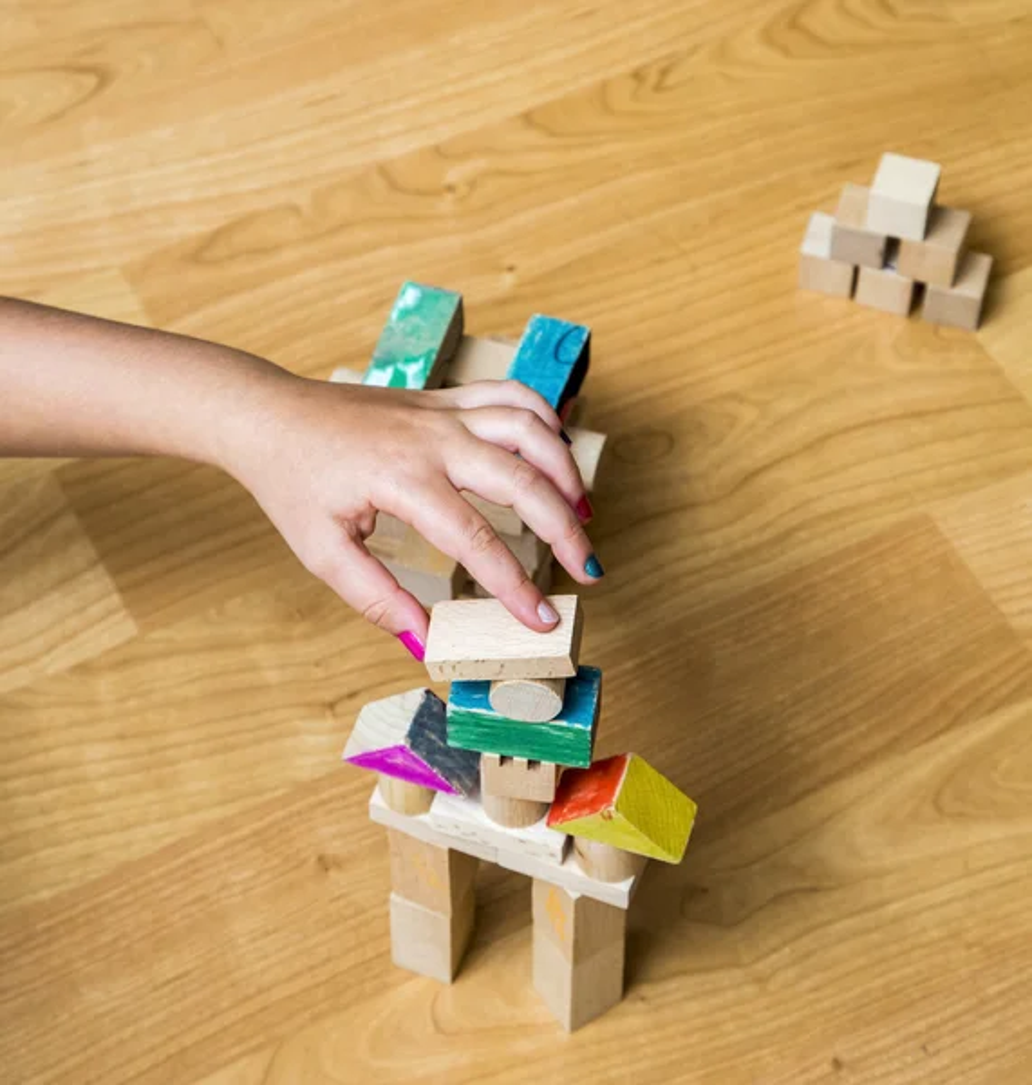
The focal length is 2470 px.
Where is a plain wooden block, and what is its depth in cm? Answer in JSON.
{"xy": [501, 642], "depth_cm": 96.3}
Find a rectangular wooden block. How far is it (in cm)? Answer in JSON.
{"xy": [506, 854], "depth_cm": 104.3}
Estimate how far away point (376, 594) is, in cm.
102.6
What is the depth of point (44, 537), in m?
1.26
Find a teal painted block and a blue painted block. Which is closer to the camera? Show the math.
Teal painted block: at (525, 735), depth ≈ 98.0 cm
Blue painted block: at (552, 358), depth ≈ 121.1 cm
Compare the depths: 98.0 < 121.1
Closer to the camera: teal painted block
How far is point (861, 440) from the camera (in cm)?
129.7
